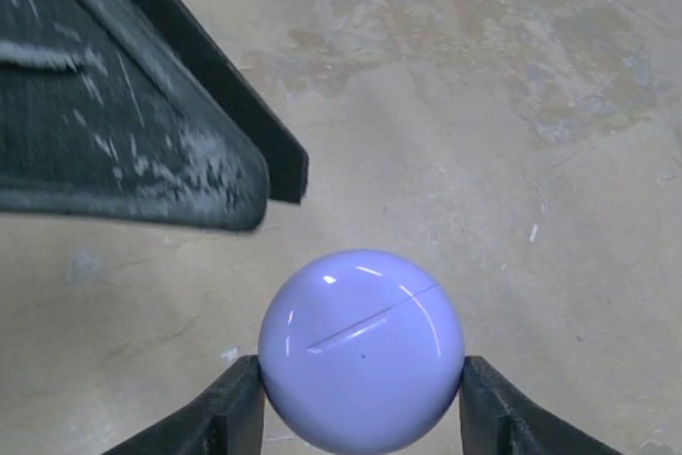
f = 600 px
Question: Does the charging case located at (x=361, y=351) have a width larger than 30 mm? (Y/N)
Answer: Y.

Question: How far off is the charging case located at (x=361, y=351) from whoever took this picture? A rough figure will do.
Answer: 133 mm.

